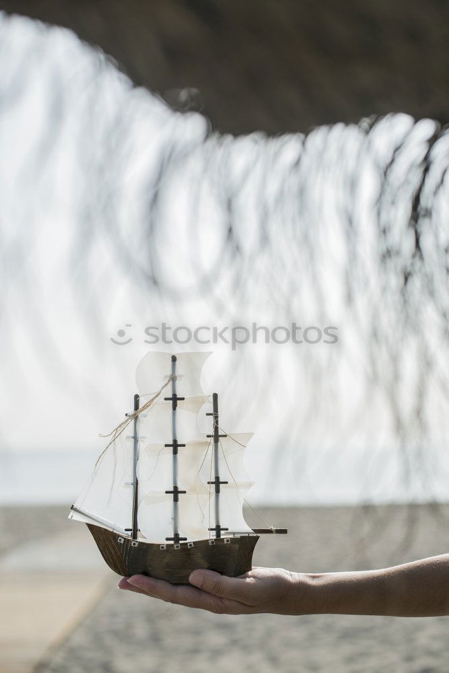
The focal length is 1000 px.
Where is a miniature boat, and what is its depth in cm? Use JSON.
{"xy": [171, 482], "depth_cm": 101.1}
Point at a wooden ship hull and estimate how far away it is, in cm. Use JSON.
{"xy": [174, 556], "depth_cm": 91.0}
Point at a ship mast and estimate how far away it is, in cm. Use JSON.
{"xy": [174, 455], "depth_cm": 89.5}
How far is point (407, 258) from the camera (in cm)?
68.7
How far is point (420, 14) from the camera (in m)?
0.618
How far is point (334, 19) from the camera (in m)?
0.619
